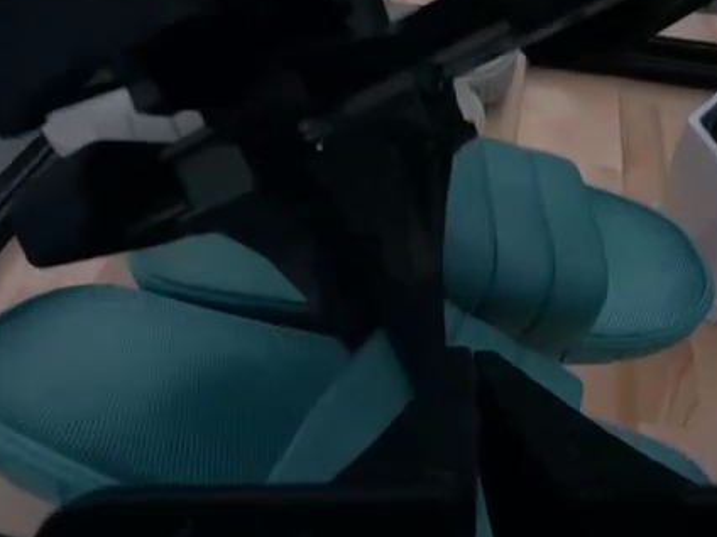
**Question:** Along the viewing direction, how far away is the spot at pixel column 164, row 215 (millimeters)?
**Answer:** 169 millimeters

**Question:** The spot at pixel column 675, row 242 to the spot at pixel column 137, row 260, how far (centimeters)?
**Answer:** 23.4 centimeters

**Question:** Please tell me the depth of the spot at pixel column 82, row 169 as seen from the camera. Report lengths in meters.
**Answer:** 0.163 meters

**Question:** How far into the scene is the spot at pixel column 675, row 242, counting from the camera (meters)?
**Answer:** 0.242 meters

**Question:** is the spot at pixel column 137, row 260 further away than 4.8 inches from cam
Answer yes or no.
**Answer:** Yes

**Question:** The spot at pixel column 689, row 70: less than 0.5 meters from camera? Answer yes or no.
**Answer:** No

